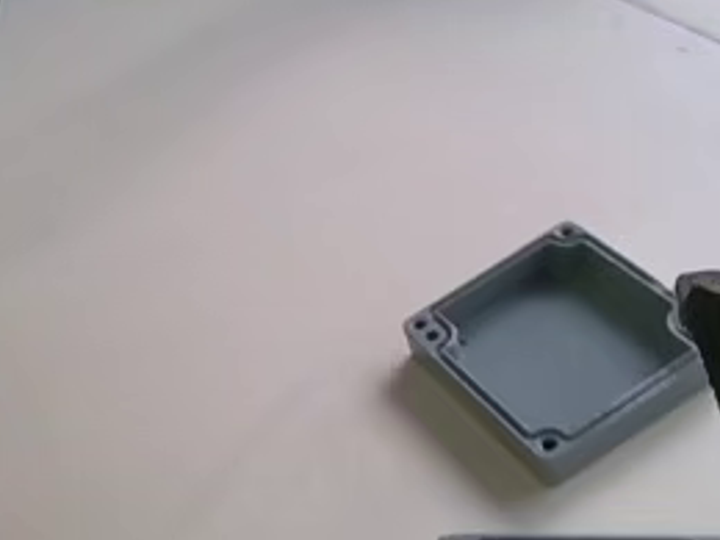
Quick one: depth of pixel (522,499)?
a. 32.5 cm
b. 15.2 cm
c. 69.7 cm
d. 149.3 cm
a.
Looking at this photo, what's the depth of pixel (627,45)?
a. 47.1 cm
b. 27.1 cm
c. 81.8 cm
a.
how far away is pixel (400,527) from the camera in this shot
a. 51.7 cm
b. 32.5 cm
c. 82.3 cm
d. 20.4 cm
b.
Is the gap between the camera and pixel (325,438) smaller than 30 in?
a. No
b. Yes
b.
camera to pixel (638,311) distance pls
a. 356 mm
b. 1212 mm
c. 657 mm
a.
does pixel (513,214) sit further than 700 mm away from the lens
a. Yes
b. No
b.
